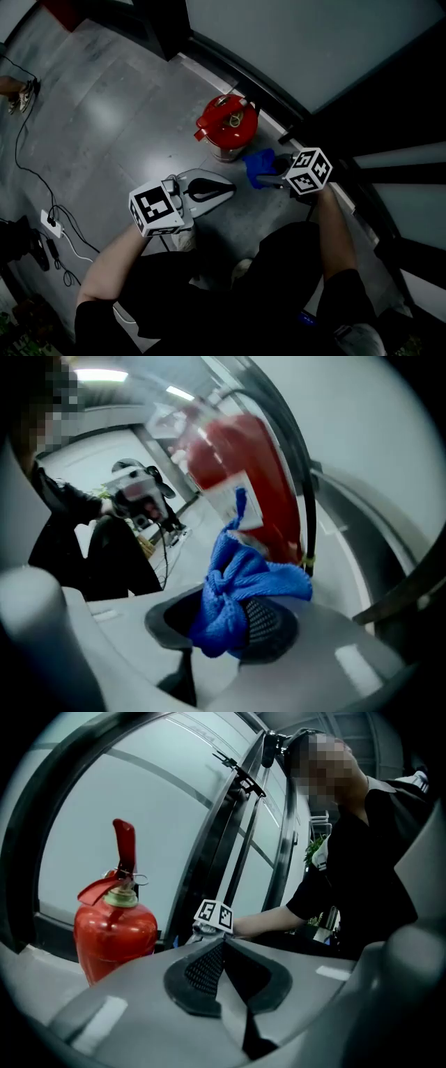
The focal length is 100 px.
Prompt: Distance of the cloth at pixel (233, 596) from the lens?
Response: 7.6 cm

Prompt: What distance separates the surface at (265, 502) from the cloth at pixel (233, 596)?
Response: 10.3 cm

Prompt: Which one is deeper in the image, the surface at (259, 505) or the surface at (154, 451)?
Response: the surface at (154, 451)

Prompt: Is the gap between the camera and the surface at (229, 613) smaller than 4 cm?
Response: nope

Prompt: Is the surface at (265, 502) located more distant from the camera compared to the surface at (185, 491)?
Response: nope

Prompt: Can you tell me whether the surface at (141, 450) or the surface at (180, 574) is closer to the camera?
Response: the surface at (180, 574)

Prompt: How far would I have to move to get from the surface at (141, 450) to the surface at (229, 613) in a straight line?
Response: 411.9 cm

Prompt: Give me the direct distance from the surface at (180, 574) to the surface at (154, 451).
Response: 366.3 cm

